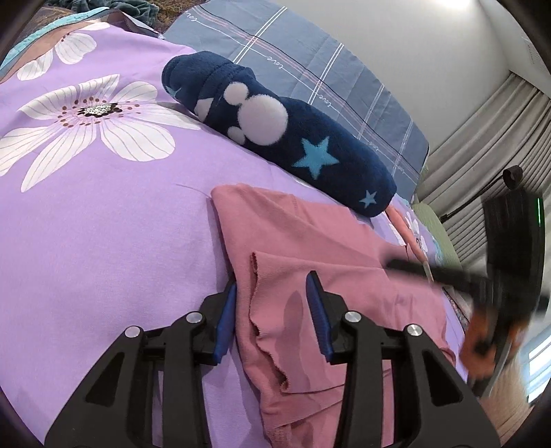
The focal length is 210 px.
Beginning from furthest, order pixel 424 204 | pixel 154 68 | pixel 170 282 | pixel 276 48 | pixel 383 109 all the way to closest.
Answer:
pixel 424 204 > pixel 383 109 > pixel 276 48 > pixel 154 68 > pixel 170 282

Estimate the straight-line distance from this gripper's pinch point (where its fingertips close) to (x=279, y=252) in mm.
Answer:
19

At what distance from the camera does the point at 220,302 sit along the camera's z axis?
90mm

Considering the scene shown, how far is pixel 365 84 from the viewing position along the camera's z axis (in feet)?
2.547

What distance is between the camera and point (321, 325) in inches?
3.16

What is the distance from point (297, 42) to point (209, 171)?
814 millimetres

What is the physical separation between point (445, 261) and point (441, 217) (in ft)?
1.452

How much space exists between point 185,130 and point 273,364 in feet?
0.686

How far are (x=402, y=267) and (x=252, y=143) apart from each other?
21.2cm

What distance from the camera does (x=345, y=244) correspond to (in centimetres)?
20.0

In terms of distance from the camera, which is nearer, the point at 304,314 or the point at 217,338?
the point at 217,338

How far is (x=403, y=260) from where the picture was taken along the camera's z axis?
0.472 ft

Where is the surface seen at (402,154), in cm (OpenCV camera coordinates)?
(72.4, -39.2, 99.2)

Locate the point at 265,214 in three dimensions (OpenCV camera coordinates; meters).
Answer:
(-0.006, -0.007, 0.149)

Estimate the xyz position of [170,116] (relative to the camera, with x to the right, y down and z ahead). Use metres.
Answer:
(-0.115, -0.120, 0.197)

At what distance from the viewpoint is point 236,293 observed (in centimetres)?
10.5

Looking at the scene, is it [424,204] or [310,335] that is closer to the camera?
[310,335]

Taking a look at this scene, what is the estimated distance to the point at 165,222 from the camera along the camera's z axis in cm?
11.3

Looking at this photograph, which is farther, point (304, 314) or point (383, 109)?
point (383, 109)

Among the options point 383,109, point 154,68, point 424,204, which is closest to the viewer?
point 154,68

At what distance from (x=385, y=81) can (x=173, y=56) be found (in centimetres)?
113.7

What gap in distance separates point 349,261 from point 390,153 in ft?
3.378

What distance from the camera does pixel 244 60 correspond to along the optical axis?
0.541 metres

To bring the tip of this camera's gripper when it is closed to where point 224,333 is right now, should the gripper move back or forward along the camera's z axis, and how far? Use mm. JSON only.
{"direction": "back", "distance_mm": 53}

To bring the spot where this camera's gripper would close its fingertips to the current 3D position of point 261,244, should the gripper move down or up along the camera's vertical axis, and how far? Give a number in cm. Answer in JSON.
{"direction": "up", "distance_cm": 2.2}

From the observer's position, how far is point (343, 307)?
3.44 inches

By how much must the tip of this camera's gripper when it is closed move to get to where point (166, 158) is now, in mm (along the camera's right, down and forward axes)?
(-82, -85, 13)
